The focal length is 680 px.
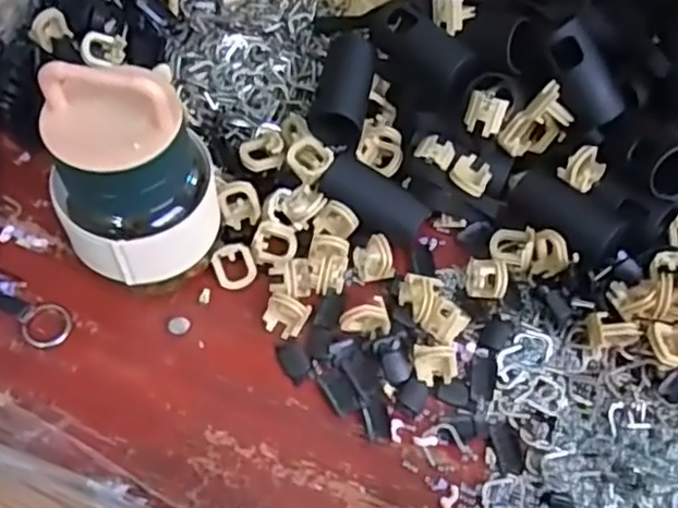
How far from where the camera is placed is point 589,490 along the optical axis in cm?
32.6

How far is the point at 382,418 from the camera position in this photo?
13.62 inches

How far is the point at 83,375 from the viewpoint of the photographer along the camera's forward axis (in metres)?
0.349

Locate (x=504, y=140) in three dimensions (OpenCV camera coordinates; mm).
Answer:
(94, -65, 391)

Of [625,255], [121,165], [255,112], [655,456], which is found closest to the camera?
[121,165]

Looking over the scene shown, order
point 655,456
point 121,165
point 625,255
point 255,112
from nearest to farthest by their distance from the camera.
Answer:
point 121,165, point 655,456, point 625,255, point 255,112

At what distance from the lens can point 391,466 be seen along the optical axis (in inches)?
13.27

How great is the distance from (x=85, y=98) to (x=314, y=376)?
0.570ft

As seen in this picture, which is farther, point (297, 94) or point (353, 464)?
point (297, 94)

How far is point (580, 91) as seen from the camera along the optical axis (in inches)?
15.08

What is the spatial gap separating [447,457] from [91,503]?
0.169 meters

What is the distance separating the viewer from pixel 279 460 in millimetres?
336

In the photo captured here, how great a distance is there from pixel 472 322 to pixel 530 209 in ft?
0.264

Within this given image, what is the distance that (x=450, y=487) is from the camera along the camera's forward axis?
0.332m

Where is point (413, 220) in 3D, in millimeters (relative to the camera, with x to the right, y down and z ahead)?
(41, -18, 379)

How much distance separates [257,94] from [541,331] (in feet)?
0.717

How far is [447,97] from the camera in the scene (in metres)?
0.389

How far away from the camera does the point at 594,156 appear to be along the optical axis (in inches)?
15.30

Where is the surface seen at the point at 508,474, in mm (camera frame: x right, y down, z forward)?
(83, 108, 336)

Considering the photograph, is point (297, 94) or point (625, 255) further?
point (297, 94)

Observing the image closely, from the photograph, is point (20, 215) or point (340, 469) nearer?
point (340, 469)

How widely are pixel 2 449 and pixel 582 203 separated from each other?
1.077 ft

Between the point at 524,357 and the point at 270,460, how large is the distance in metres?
0.143
